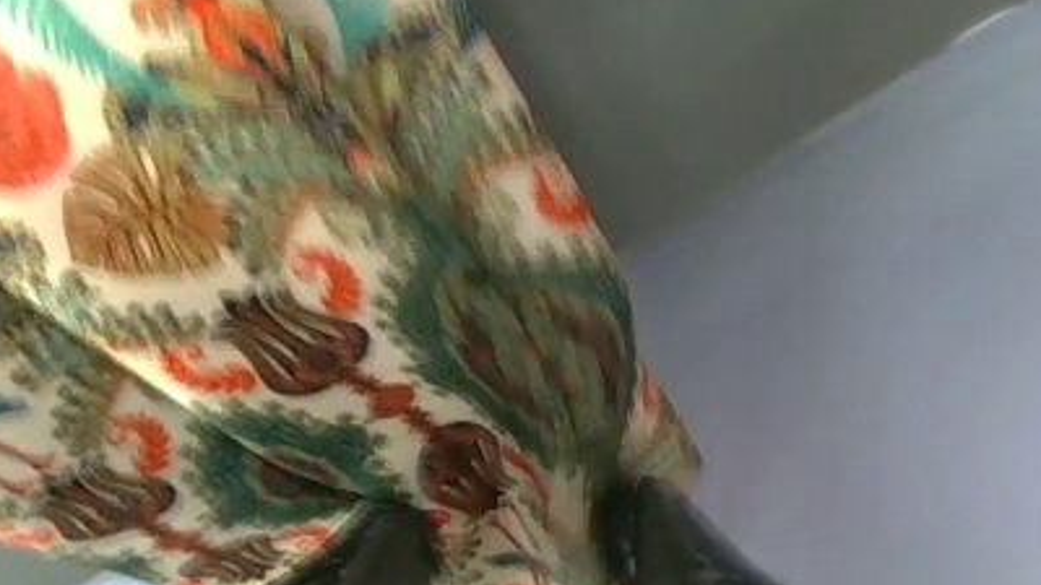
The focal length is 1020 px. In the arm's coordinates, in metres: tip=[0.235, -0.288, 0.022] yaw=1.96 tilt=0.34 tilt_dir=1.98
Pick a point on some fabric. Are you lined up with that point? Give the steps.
Fabric: at (157, 237)
Going straight down, the gripper lands at: (528, 508)
Gap right in the image ≈ -0.036 m
Gap up in the image ≈ 0.063 m
Image right, in the arm's axes = (cos(yaw), sin(yaw)) = (cos(1.96), sin(1.96)) = (-0.379, 0.925)
Image up, in the arm's axes = (-sin(yaw), cos(yaw)) = (-0.925, -0.379)
Move = gap right * image right + gap up * image up = -0.036 * (-0.379, 0.925) + 0.063 * (-0.925, -0.379) = (-0.045, -0.057) m
New position = tip + move = (0.235, -0.288) + (-0.045, -0.057) = (0.190, -0.345) m
Length of the move = sqrt((-0.045)^2 + (-0.057)^2) = 0.073 m
Lined up (within 0.02 m)? 0.073 >= 0.02, so no
